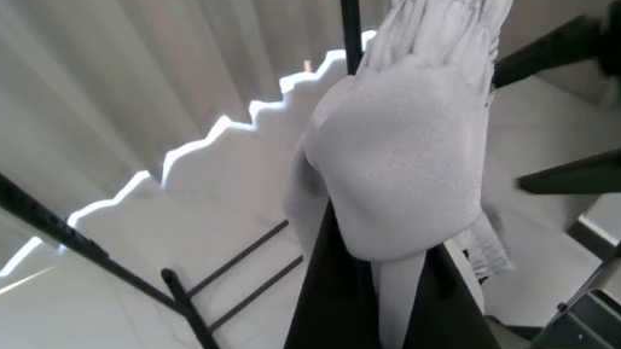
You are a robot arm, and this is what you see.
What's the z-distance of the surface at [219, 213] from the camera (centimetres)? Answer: 143.5 centimetres.
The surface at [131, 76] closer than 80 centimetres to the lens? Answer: No.
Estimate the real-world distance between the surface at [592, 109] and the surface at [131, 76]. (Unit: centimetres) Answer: Close to 167.5 centimetres.
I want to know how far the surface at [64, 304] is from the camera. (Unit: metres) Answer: The depth is 1.318 metres.
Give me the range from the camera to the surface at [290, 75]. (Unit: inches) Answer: About 67.4 inches.
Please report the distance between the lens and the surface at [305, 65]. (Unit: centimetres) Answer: Somewhere near 171.5 centimetres.
